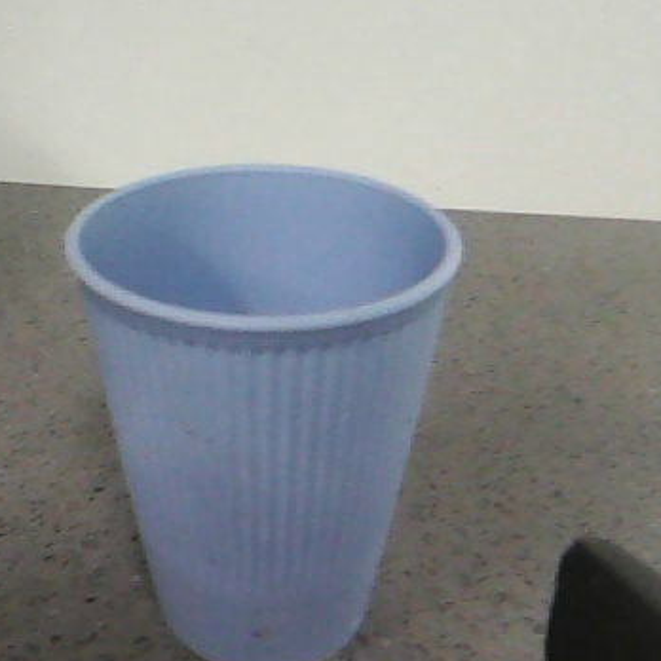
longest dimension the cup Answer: It measures roughly 115 millimetres.
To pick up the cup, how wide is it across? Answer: Somewhere near 67 millimetres.
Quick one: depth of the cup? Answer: About 171 millimetres from the camera.
